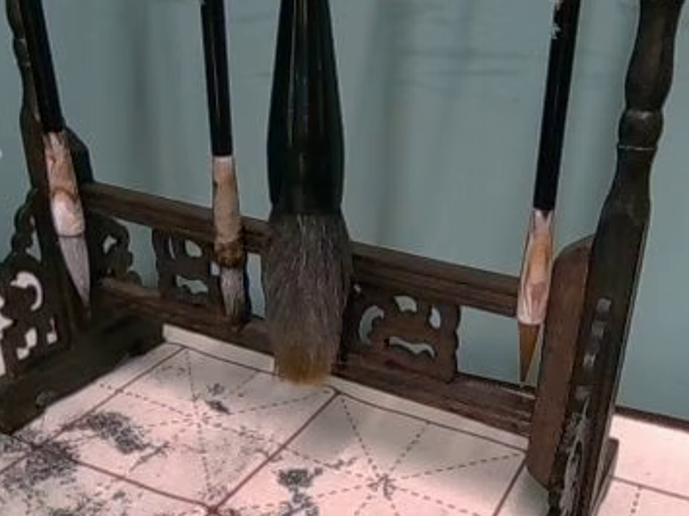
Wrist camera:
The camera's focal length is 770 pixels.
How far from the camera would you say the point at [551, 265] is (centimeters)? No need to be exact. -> 24
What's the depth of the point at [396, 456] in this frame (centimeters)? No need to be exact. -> 33
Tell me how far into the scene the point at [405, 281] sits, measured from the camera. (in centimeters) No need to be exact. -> 27
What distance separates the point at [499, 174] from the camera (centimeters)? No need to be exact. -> 36
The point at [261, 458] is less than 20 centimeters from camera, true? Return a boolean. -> False
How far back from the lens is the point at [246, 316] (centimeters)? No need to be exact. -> 32
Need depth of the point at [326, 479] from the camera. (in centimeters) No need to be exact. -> 32
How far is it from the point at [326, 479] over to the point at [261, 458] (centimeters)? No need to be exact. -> 3
